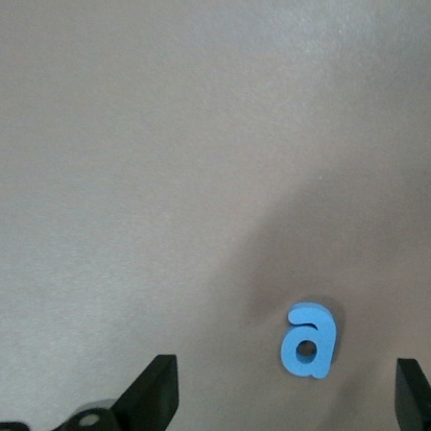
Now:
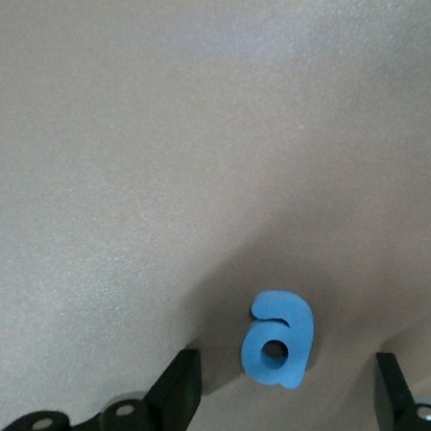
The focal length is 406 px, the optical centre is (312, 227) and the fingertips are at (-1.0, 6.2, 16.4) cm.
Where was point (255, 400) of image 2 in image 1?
[291, 389]
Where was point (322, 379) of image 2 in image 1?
[345, 370]
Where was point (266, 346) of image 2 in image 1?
[300, 346]
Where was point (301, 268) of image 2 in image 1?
[323, 280]
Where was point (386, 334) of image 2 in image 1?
[396, 332]
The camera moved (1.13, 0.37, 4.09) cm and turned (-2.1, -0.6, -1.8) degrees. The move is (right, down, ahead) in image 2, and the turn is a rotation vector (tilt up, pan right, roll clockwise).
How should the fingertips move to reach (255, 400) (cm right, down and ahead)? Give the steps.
Same point in image 1: (291, 389)
Lens distortion: small
Corrected for the turn = (291, 389) rotated by (2.1, 0.6, 1.8) degrees = (291, 371)
Disparity in x = 291 − 255 = 36 px
Pixels from centre = 291 − 312 = -21 px
Depth = (focal length × move right − pixels from centre × move ahead) ÷ disparity = (406 × 1.13 − (-21) × 4.09) ÷ 36 = (458.78 − (-85.89)) ÷ 36 = 544.67 ÷ 36 = 15.1 cm
Right of the camera = (x − centre x) × depth ÷ focal length = (255 − 312) × 15.1 ÷ 406 = -2.1 cm
Down from the camera = (y − centre y) × depth ÷ focal length = (400 − 227) × 15.1 ÷ 406 = 6.4 cm
From the fingertips = (right, down, depth) − fingertips = (-2.1, 6.4, 15.1) − (-1.0, 6.2, 16.4) = (-1.1, 0.2, -1.3) cm
Would closing now pinch that exact spot? yes
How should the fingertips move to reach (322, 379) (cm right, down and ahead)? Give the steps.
Same point in image 1: (345, 370)
Lens distortion: small
Corrected for the turn = (345, 370) rotated by (2.1, 0.6, 1.8) degrees = (345, 355)
Disparity in y = 355 − 379 = -24 px
Pixels from centre = 355 − 227 = 128 px
Depth = (focal length × move down − pixels from centre × move ahead) ÷ disparity = (406 × 0.37 − 128 × 4.09) ÷ (-24) = (150.22 − 523.52) ÷ (-24) = -373.3 ÷ (-24) = 15.6 cm
Right of the camera = (x − centre x) × depth ÷ focal length = (322 − 312) × 15.6 ÷ 406 = 0.4 cm
Down from the camera = (y − centre y) × depth ÷ focal length = (379 − 227) × 15.6 ÷ 406 = 5.8 cm
From the fingertips = (right, down, depth) − fingertips = (0.4, 5.8, 15.6) − (-1.0, 6.2, 16.4) = (1.4, -0.4, -0.8) cm
Would closing now pinch that exact spot? yes
